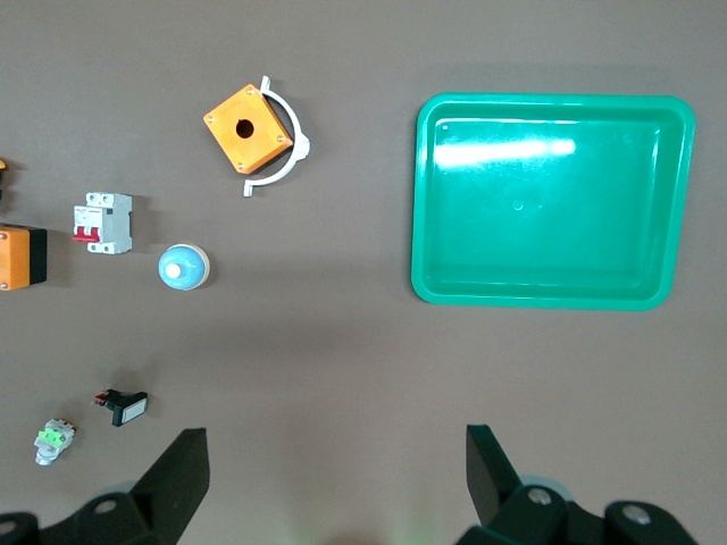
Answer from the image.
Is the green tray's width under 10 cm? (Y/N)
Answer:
N
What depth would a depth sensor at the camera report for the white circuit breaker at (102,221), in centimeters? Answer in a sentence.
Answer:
From the viewpoint of this photo, the white circuit breaker at (102,221) is 54.1 cm away.
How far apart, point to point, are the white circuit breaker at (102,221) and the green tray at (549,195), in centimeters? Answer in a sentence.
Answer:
The distance separating the white circuit breaker at (102,221) and the green tray at (549,195) is roughly 56.4 cm.
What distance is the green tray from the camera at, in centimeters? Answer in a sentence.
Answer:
The z-distance from the camera to the green tray is 56.4 cm.
